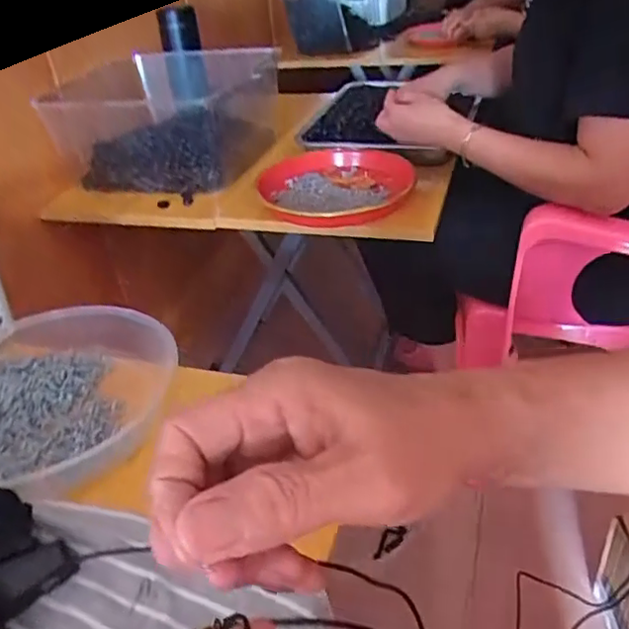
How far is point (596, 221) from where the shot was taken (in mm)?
726

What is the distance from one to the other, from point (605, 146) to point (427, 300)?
363 mm

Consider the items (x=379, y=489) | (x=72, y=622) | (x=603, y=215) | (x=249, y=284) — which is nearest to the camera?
(x=379, y=489)

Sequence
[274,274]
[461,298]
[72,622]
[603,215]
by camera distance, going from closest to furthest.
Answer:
[72,622]
[603,215]
[461,298]
[274,274]

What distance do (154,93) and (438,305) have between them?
648 mm

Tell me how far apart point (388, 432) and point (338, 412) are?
1.7cm

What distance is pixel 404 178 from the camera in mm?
914

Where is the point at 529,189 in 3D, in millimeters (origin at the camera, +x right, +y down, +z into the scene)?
(267, -155, 758)

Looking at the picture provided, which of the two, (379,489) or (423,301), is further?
(423,301)

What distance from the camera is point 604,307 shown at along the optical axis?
2.826 feet

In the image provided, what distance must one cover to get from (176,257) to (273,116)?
0.366 meters

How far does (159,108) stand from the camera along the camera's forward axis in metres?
1.137

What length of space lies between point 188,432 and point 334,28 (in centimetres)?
148.0

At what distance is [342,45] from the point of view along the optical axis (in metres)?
1.559

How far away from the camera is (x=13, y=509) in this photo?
0.416 m

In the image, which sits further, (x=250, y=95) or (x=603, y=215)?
(x=250, y=95)

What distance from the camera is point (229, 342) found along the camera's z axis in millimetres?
1181

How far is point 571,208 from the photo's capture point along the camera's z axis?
72.4 centimetres

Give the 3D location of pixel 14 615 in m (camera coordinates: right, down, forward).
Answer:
(-0.188, 0.188, 0.382)

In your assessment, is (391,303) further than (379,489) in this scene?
Yes

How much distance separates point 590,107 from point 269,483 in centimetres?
102.8

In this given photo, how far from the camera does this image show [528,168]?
72.7cm

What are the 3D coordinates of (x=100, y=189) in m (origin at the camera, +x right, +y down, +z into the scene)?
(-0.335, -0.195, 0.953)
